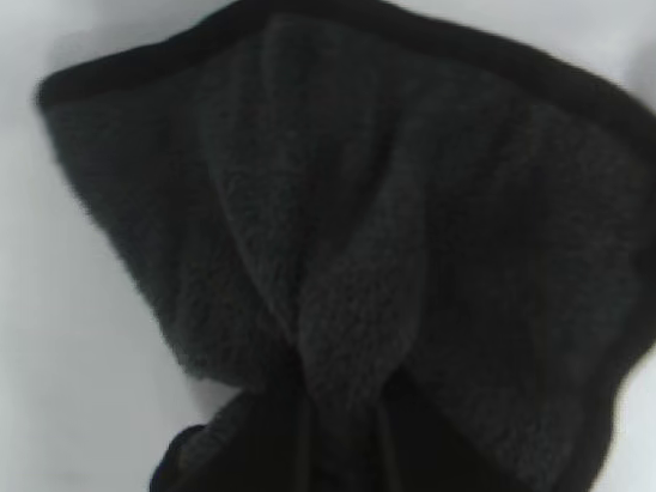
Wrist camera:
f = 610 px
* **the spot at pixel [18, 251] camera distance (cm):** 16
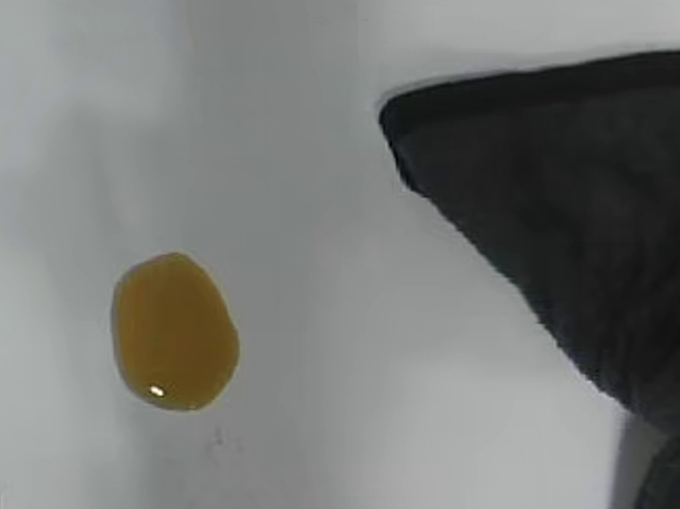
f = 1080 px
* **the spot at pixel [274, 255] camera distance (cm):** 29
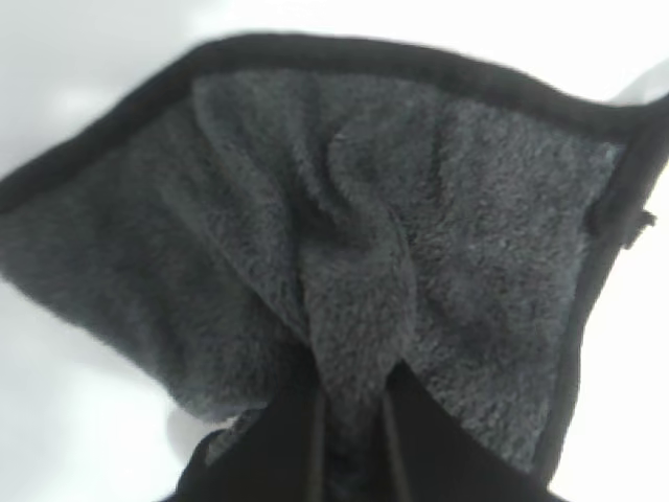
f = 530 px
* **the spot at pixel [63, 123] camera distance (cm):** 13
